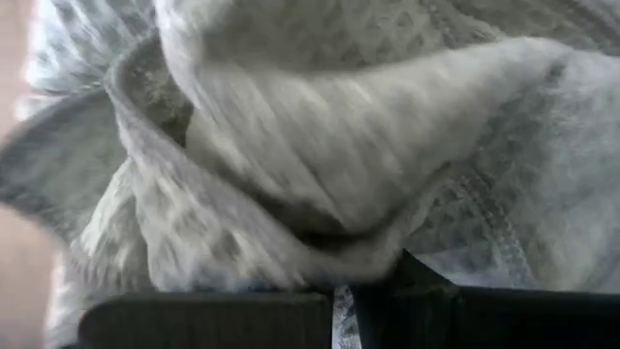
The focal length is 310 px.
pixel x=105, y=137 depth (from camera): 0.128 meters
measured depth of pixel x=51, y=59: 0.123 meters
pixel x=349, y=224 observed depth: 0.093 meters
